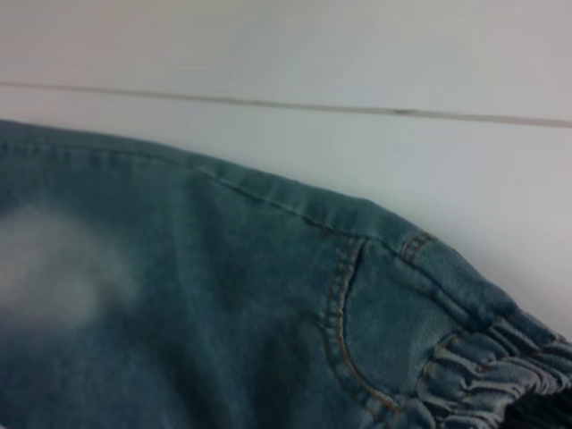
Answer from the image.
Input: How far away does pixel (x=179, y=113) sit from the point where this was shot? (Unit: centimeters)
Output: 41.8 centimeters
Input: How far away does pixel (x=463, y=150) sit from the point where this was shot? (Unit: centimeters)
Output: 31.4 centimeters
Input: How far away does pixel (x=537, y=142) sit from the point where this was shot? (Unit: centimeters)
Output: 30.1 centimeters
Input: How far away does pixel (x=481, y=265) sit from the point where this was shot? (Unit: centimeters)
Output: 27.5 centimeters
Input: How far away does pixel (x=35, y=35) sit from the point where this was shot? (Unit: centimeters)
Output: 57.2 centimeters
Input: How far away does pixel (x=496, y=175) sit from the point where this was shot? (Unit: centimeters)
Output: 29.8 centimeters
